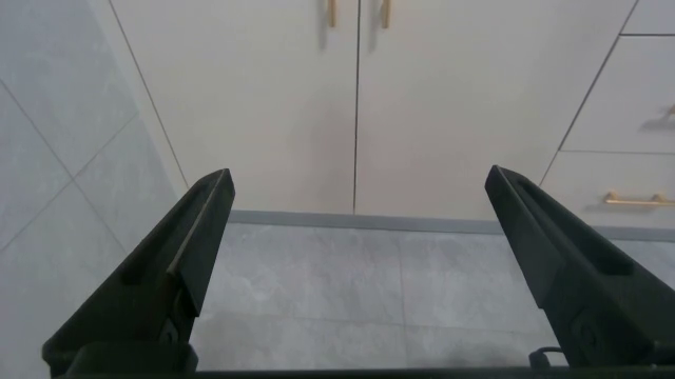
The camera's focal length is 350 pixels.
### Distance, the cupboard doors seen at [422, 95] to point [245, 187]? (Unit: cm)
Close to 46.0 cm.

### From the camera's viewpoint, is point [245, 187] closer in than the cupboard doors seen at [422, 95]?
no

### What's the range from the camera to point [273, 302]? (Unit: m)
Point [273, 302] sits about 0.835 m away.

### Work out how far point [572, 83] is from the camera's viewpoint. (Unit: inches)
Approximately 24.0 in.

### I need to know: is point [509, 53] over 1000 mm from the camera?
no

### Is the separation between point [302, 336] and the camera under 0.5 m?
no

